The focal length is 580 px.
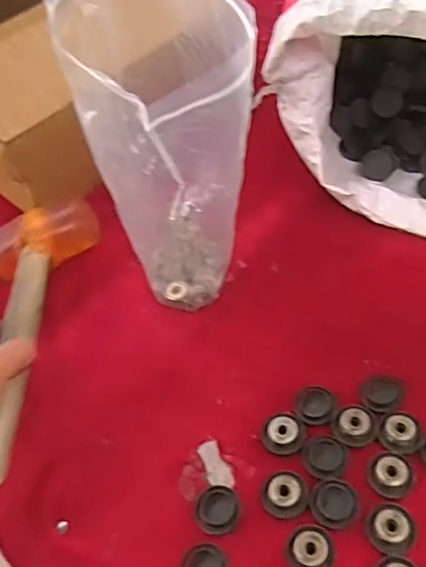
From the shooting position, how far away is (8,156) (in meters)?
0.585

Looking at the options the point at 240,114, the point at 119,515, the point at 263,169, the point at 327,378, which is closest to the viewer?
the point at 240,114

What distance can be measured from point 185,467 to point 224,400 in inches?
2.51

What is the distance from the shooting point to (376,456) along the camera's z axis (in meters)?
0.428

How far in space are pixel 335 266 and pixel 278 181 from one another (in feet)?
0.377

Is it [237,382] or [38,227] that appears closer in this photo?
[237,382]

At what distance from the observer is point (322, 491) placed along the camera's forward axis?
0.420 meters

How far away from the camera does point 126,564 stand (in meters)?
0.411

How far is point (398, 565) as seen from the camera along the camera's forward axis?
37.8cm

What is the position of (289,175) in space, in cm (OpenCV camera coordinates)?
(8.1, -11.5, 60.6)

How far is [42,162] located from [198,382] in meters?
0.294

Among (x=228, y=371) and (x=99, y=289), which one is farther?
(x=99, y=289)

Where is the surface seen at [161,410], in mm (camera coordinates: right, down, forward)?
(-42, 103, 481)

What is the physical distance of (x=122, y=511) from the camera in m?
0.434

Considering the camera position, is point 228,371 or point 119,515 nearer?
point 119,515

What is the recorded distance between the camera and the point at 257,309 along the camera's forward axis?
0.546 m

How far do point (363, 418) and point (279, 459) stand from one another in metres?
0.071

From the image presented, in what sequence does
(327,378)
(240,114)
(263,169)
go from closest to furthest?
1. (240,114)
2. (327,378)
3. (263,169)

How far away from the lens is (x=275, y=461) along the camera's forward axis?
443 millimetres

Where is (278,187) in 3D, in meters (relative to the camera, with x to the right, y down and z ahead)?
(0.069, -0.102, 0.610)

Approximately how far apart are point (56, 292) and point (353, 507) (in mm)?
326

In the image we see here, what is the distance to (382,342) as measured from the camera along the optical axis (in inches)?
19.92

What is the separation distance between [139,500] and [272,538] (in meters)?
0.101
